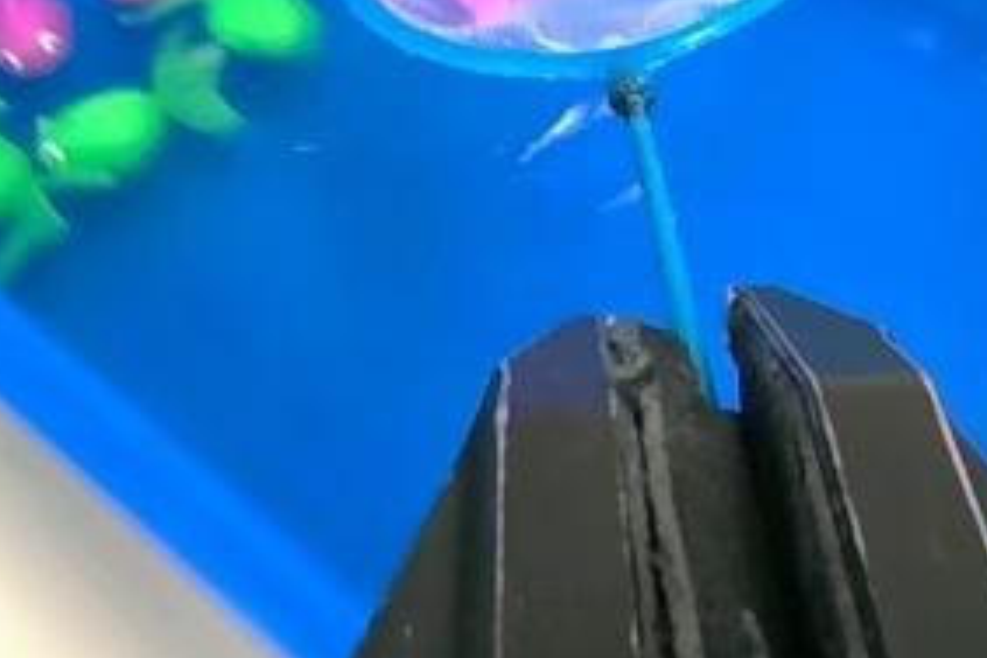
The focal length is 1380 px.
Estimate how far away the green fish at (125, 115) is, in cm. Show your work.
Real size ≈ 3.7 cm
Opposite edges: (36, 153), (220, 76)
Size in pixels = √((220 − 36)² + (153 − 76)²) = 199 px
Distance = focal length × real size / size in pixels = 1380 × 3.7 / 199 = 25.7 cm
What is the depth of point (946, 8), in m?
0.264
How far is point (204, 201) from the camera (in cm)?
25.8
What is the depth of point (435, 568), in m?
0.066
